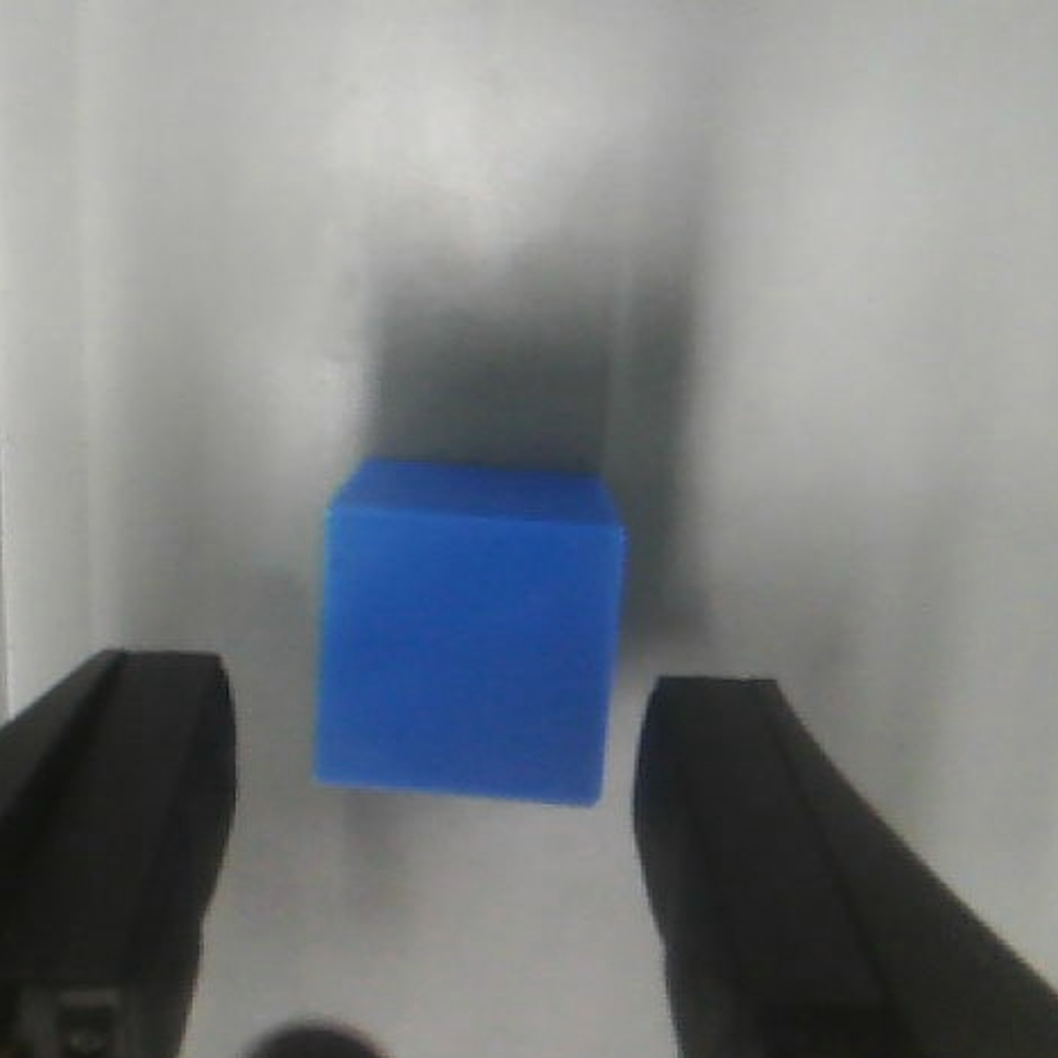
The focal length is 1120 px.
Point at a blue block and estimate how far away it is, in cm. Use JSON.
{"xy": [470, 601], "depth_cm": 13.3}
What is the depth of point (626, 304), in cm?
15.6
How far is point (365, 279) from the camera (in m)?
0.157
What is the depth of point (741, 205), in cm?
15.2
